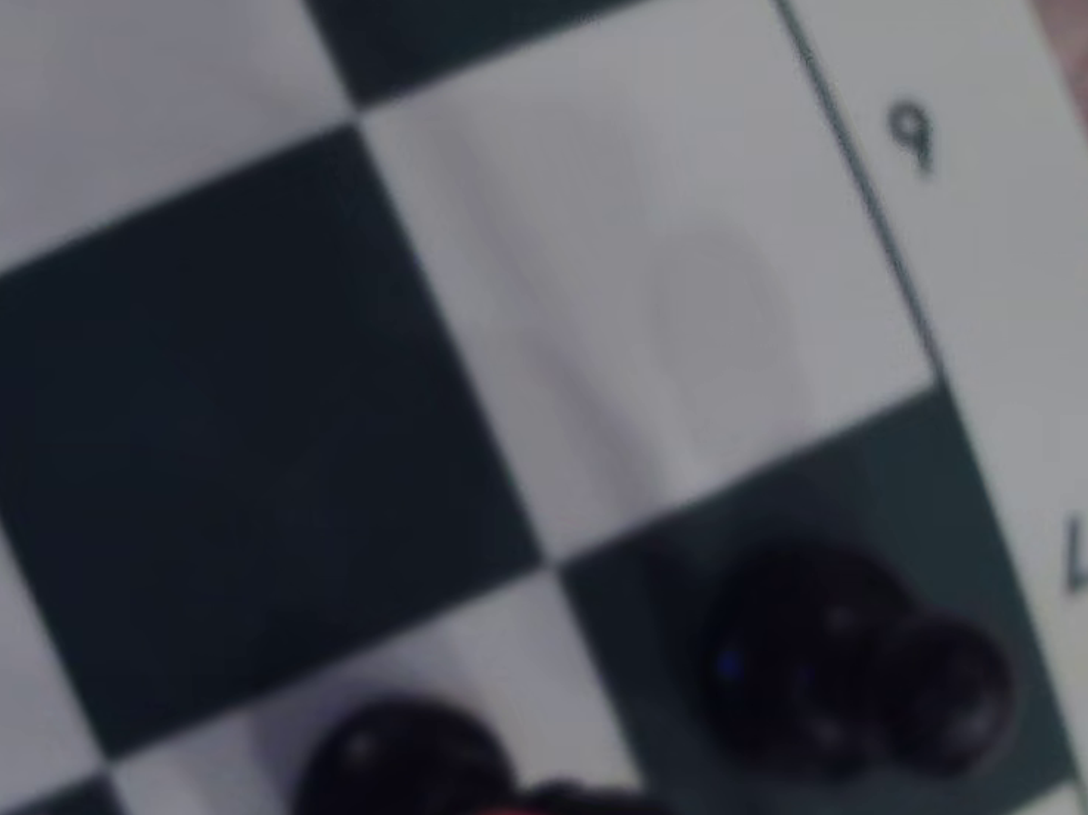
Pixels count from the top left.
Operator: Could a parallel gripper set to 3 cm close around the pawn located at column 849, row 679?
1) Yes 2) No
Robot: 1
